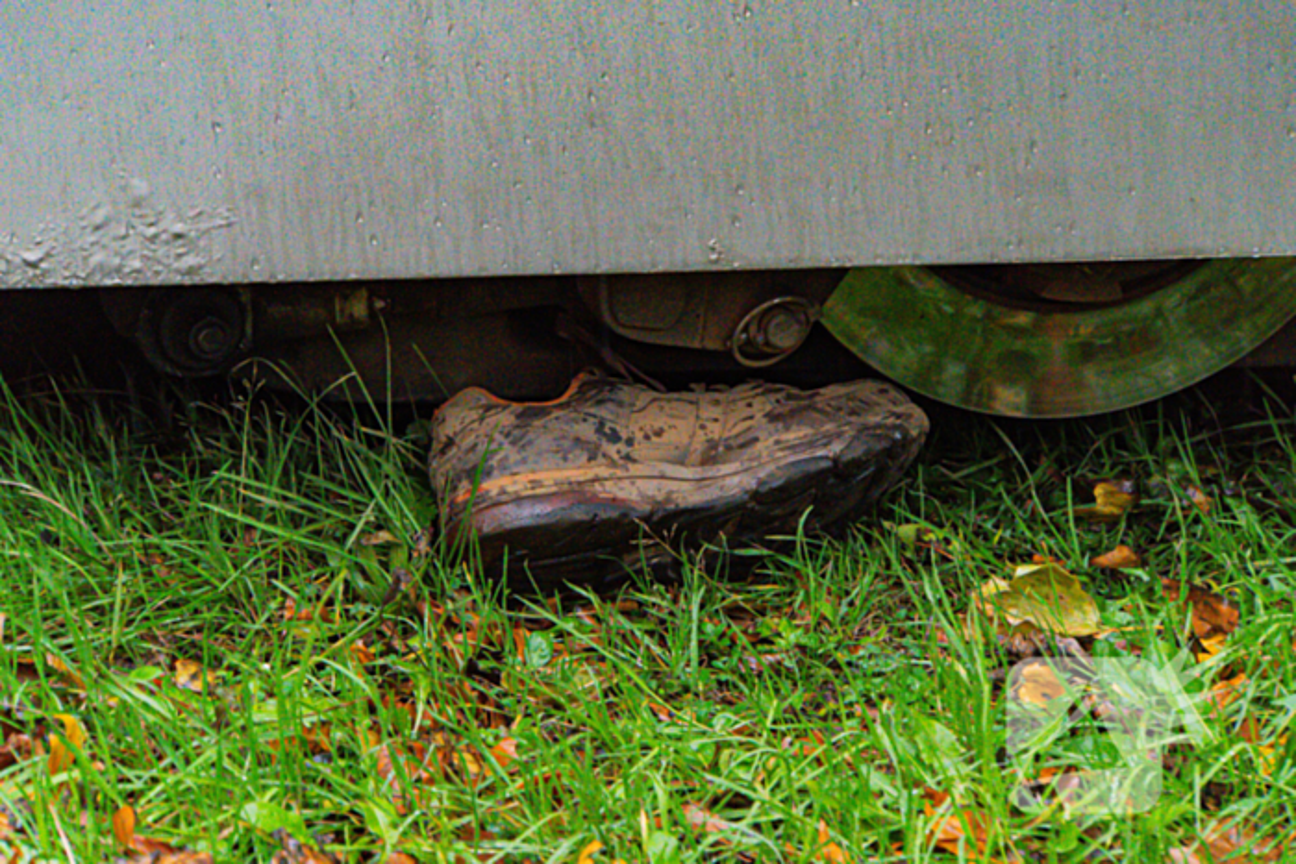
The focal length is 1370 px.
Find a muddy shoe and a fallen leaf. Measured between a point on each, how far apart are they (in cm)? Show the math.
Muddy shoe: at (661, 467), depth: about 79.4 cm
Fallen leaf: at (1041, 602), depth: about 77.6 cm
Difference across the image: about 22.8 cm
Depth difference = 79.4 - 77.6 = 1.8 cm
Straight-line distance = sqrt(difference across the image^2 + depth difference^2) = sqrt(22.8^2 + 1.8^2) = 22.9 cm
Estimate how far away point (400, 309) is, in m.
0.84
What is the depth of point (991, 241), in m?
0.75
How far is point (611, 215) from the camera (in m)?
0.72
